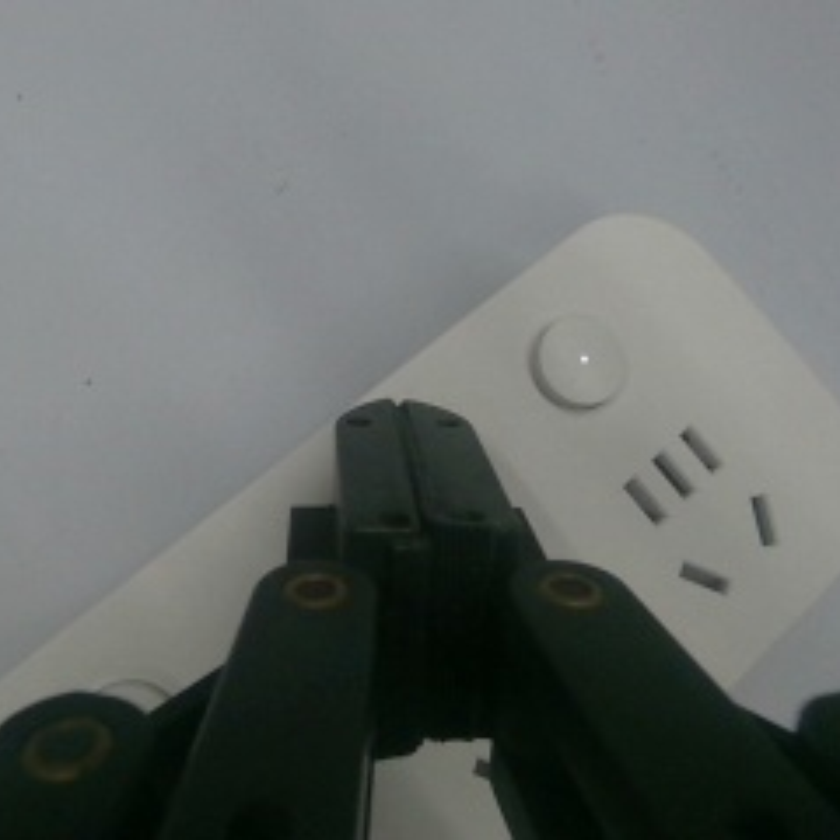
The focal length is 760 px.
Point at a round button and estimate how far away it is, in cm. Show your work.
Position in the image: (575, 358)
Endpoints: (547, 330), (612, 395)
Apparent size = √((612 - 547)² + (395 - 330)²) = 92 px
True size ≈ 1.5 cm
Distance = focal length × true size / apparent size = 760 × 1.5 / 92 = 12.4 cm
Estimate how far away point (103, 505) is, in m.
0.139
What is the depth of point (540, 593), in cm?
7.0
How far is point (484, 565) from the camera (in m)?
0.075
